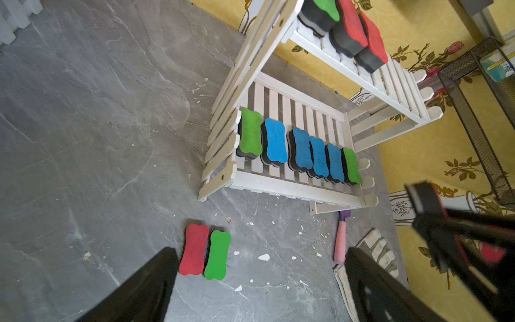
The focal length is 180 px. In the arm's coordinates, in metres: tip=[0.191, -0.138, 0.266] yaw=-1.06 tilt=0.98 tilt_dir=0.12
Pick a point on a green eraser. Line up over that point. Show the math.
Green eraser: pixel (215, 270)
Spot straight below the gripper: (181, 245)
Offset right in the picture ≈ 0.056 m
Offset up in the picture ≈ -0.036 m
Picture right, in the arm's axes = (cos(yaw), sin(yaw)) = (cos(-1.06), sin(-1.06)) = (0.489, -0.872)
Picture up, in the arm's axes = (-sin(yaw), cos(yaw)) = (0.872, 0.489)
Move = offset right · picture right + offset up · picture up = 0.056 · (0.489, -0.872) + (-0.036) · (0.872, 0.489) = (-0.004, -0.066) m
New position = tip + move = (0.191, -0.138) + (-0.004, -0.066) = (0.187, -0.204) m
Distance to move = √((-0.004)² + (-0.066)²) = 0.066 m
Lined up already (within 0.02 m)? 0.066 ≥ 0.02, so no
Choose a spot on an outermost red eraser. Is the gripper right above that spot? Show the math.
Outermost red eraser: pixel (197, 231)
Spot straight below the gripper: (181, 245)
Offset right in the picture ≈ 0.019 m
Offset up in the picture ≈ 0.020 m
Picture right, in the arm's axes = (cos(yaw), sin(yaw)) = (cos(-1.06), sin(-1.06)) = (0.489, -0.872)
Picture up, in the arm's axes = (-sin(yaw), cos(yaw)) = (0.872, 0.489)
Move = offset right · picture right + offset up · picture up = 0.019 · (0.489, -0.872) + 0.020 · (0.872, 0.489) = (0.027, -0.007) m
New position = tip + move = (0.191, -0.138) + (0.027, -0.007) = (0.218, -0.145) m
Distance to move = √(0.027² + (-0.007)²) = 0.028 m
Lined up (within 0.02 m)? 0.028 ≥ 0.02, so no
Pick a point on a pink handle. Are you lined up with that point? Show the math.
Pink handle: pixel (338, 258)
Spot straight below the gripper: (181, 245)
Offset right in the picture ≈ 0.369 m
Offset up in the picture ≈ -0.034 m
Picture right, in the arm's axes = (cos(yaw), sin(yaw)) = (cos(-1.06), sin(-1.06)) = (0.489, -0.872)
Picture up, in the arm's axes = (-sin(yaw), cos(yaw)) = (0.872, 0.489)
Move = offset right · picture right + offset up · picture up = 0.369 · (0.489, -0.872) + (-0.034) · (0.872, 0.489) = (0.151, -0.338) m
New position = tip + move = (0.191, -0.138) + (0.151, -0.338) = (0.342, -0.476) m
Distance to move = √(0.151² + (-0.338)²) = 0.370 m
Lined up (within 0.02 m)? 0.370 ≥ 0.02, so no
